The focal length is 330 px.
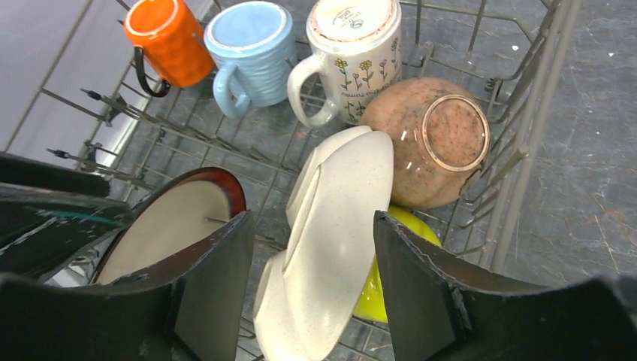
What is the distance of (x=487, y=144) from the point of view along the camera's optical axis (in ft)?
0.910

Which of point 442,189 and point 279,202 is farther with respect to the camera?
point 279,202

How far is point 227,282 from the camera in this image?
0.104 meters

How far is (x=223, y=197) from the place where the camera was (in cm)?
33.0

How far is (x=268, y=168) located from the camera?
17.67 inches

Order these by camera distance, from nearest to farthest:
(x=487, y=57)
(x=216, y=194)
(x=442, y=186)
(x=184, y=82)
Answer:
1. (x=442, y=186)
2. (x=216, y=194)
3. (x=487, y=57)
4. (x=184, y=82)

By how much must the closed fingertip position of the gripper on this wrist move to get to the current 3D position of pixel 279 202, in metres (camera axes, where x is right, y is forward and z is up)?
(-0.048, 0.283, -0.011)

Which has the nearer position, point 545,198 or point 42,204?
point 42,204

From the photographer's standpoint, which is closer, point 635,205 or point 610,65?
point 635,205

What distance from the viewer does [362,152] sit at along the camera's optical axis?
202 millimetres

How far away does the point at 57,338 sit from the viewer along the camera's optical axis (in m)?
0.041

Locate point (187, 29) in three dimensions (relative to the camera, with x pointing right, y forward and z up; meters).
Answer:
(-0.160, 0.398, 0.188)

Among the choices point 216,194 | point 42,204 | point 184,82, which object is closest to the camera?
point 42,204

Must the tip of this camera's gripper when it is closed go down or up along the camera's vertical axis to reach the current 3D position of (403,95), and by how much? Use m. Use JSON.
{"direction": "up", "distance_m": 0.091}

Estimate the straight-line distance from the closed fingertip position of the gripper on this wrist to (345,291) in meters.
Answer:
0.056

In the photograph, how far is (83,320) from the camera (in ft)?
0.148

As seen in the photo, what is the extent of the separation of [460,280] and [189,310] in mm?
61

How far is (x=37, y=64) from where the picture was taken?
449 mm

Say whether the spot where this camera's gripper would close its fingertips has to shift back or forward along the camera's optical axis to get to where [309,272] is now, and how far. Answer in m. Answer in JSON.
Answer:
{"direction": "forward", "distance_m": 0.041}

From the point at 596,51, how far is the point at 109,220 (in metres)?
0.509

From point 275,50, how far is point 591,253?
1.284ft

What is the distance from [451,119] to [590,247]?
8.50 inches

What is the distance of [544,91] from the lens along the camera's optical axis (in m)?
0.154

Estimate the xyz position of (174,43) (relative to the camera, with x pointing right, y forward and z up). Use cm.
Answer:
(-17.4, 39.4, 16.9)

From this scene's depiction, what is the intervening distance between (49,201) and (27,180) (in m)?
0.044

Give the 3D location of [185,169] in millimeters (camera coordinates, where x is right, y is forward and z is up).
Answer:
(-197, 484, 18)

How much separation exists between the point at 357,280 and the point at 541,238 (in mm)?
277
